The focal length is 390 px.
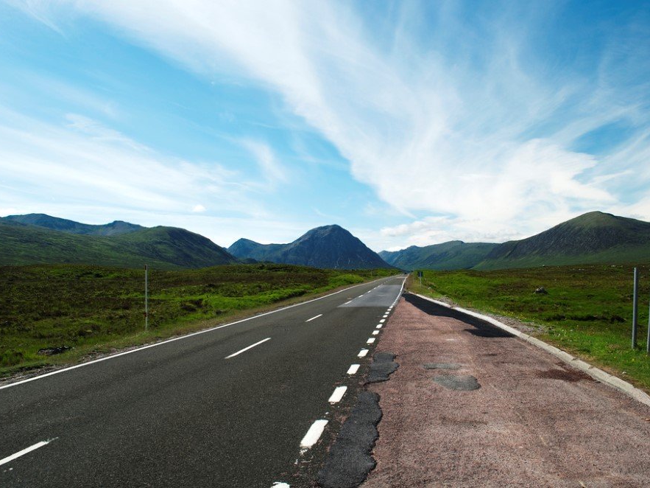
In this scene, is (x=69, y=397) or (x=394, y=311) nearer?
(x=69, y=397)

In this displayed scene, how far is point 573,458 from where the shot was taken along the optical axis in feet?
13.8

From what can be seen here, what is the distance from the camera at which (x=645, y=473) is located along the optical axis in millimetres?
3817

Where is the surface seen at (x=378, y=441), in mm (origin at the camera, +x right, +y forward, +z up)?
(641, 4721, -2389)

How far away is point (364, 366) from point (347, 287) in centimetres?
4492

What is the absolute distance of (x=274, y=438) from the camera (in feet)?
16.2

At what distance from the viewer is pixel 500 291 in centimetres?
4358

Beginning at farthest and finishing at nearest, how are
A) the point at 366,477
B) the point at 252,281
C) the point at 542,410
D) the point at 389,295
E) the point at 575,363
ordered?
1. the point at 252,281
2. the point at 389,295
3. the point at 575,363
4. the point at 542,410
5. the point at 366,477

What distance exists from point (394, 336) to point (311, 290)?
33.7 meters

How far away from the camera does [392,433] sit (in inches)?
196

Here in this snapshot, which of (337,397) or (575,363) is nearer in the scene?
(337,397)

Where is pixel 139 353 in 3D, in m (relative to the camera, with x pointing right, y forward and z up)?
(-5.31, 11.39, -3.15)

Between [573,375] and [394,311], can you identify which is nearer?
[573,375]

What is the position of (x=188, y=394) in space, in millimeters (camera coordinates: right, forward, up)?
(-2435, 7062, -2681)

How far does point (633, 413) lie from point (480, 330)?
8.07 metres

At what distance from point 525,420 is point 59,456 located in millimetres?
5856

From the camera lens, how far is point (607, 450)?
172 inches

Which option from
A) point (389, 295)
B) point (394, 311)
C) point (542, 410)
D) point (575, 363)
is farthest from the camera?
point (389, 295)

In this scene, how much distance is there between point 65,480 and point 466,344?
948 centimetres

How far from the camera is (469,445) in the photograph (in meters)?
4.56

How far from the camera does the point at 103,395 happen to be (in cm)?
712

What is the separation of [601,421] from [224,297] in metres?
32.4

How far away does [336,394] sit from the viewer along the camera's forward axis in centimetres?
668
